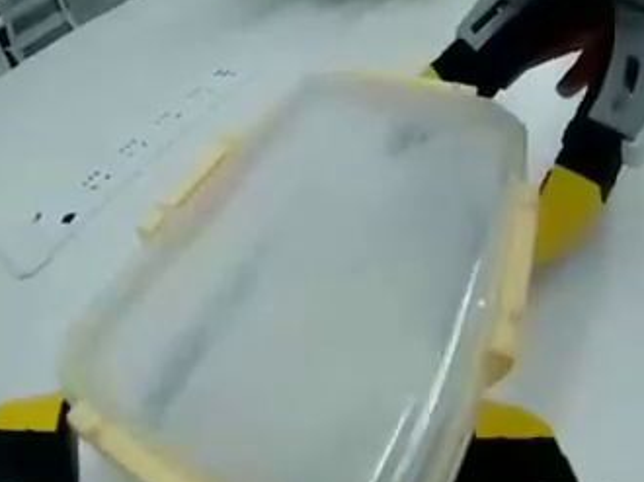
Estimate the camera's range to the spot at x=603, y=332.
15.7 cm
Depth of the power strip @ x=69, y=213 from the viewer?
25.4 cm
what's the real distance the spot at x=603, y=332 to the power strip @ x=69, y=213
33.4 cm
